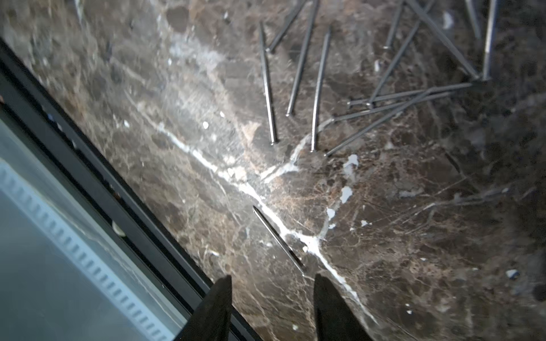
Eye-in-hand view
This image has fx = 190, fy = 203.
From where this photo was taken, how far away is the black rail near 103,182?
187 millimeters.

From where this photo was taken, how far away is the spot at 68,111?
168 millimeters.

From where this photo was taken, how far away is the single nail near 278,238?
171 millimeters.

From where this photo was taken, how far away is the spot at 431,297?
164 millimeters.

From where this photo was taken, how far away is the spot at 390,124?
130 millimeters.

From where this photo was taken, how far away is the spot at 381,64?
121 millimeters.

